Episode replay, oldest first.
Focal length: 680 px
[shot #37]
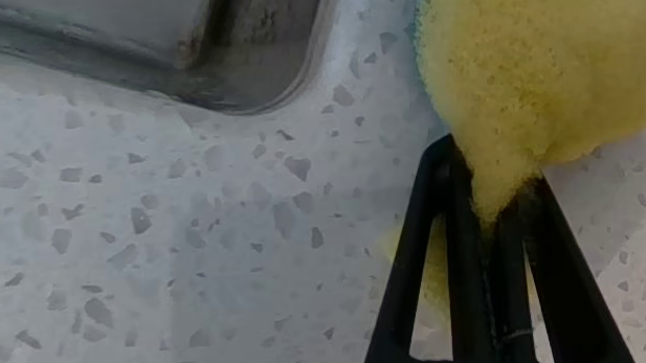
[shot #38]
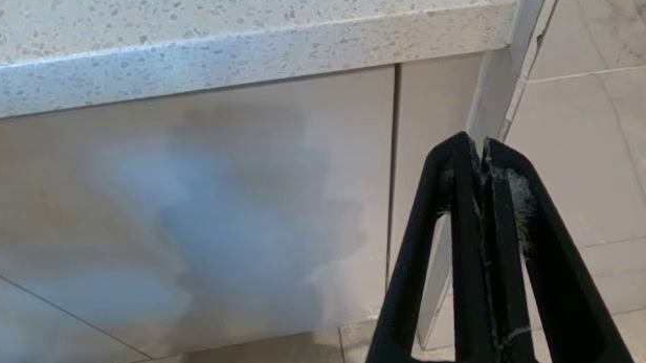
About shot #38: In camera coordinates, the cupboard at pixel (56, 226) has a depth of 52cm.
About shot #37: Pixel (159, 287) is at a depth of 13cm.
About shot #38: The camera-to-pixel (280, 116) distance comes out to 39cm.
